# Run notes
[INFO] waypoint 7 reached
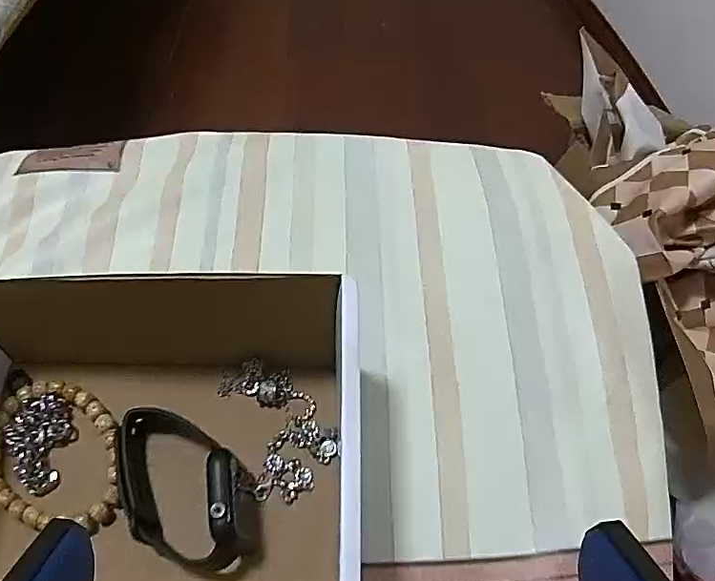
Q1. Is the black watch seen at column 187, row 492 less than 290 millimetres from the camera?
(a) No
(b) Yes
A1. b

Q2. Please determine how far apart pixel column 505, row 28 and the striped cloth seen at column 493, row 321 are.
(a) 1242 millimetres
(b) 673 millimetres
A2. a

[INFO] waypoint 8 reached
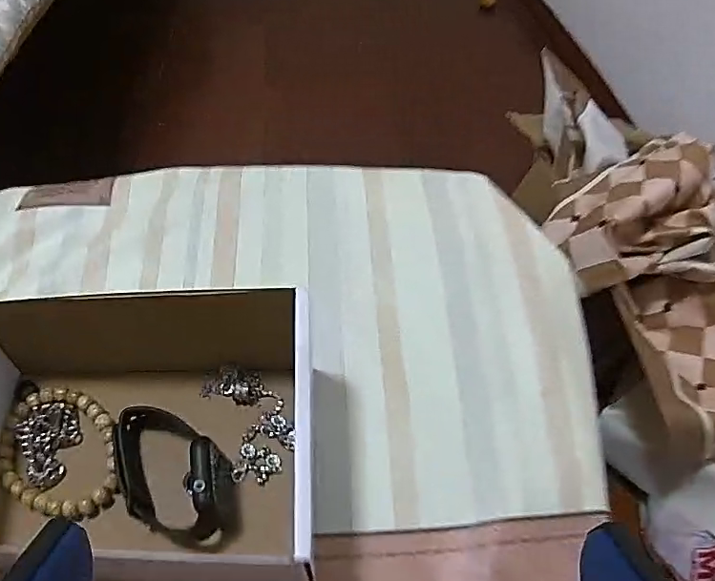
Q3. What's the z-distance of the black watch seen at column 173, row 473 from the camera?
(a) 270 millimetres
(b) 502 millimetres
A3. a

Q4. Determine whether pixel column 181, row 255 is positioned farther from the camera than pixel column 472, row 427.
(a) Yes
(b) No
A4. a

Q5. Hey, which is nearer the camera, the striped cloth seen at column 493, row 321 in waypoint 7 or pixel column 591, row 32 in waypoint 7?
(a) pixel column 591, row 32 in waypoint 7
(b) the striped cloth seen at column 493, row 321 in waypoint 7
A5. b

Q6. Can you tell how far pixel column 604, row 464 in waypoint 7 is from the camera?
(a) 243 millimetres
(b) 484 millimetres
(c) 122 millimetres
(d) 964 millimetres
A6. a

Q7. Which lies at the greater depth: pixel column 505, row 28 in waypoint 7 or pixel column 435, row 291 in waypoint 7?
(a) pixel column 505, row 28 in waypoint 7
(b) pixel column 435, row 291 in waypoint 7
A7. a

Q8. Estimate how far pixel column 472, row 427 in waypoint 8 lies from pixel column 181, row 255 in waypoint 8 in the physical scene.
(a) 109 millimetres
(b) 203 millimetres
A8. b

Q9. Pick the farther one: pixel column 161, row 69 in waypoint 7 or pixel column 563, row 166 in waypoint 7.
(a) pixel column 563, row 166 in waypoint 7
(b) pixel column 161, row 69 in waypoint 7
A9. b

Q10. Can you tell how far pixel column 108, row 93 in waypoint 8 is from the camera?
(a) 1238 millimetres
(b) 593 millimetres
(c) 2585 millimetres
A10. a

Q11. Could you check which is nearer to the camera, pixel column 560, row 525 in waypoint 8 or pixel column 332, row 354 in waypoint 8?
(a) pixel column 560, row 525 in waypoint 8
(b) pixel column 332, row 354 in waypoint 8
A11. a

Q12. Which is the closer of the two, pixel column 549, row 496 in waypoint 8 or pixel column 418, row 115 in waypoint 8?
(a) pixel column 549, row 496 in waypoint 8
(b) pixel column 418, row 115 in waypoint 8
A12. a

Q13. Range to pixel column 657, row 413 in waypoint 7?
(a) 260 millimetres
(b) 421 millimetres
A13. a

